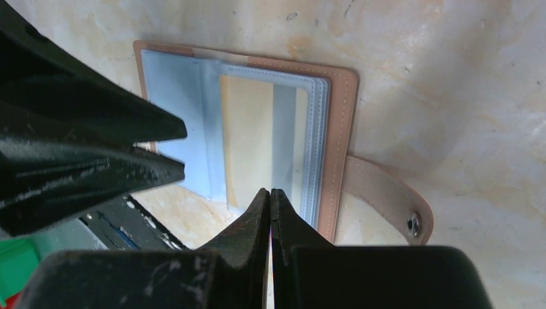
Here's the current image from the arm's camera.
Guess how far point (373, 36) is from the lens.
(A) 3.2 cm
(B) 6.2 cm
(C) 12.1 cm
(C)
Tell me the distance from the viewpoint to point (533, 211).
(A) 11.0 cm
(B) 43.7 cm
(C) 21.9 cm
(A)
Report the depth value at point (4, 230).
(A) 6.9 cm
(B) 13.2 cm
(B)
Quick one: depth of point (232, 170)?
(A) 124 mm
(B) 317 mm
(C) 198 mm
(C)
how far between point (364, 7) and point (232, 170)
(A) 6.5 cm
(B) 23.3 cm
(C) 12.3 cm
(C)
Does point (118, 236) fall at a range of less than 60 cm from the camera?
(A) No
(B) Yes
(B)
